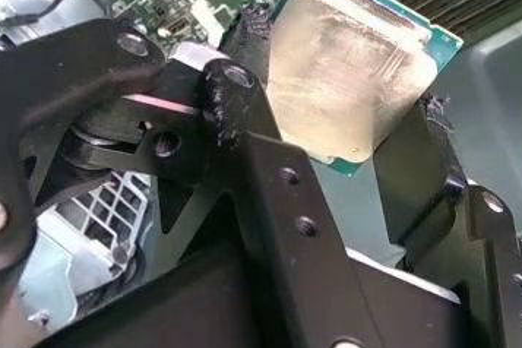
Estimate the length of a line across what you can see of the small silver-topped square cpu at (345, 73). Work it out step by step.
True span ≈ 4.1 cm
Endpoints: (271, 30), (407, 110)
Apparent span = √((407 - 271)² + (110 - 30)²) = 158 px
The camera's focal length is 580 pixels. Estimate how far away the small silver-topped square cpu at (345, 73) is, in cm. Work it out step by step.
Depth = focal length × true span / apparent span = 580 × 4.1 / 158 = 15.1 cm
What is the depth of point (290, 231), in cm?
7.6
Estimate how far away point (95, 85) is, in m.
0.09
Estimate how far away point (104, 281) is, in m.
0.34
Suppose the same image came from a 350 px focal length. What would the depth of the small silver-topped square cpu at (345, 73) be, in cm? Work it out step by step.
Depth = focal length × true span / apparent span = 350 × 4.1 / 158 = 9.1 cm
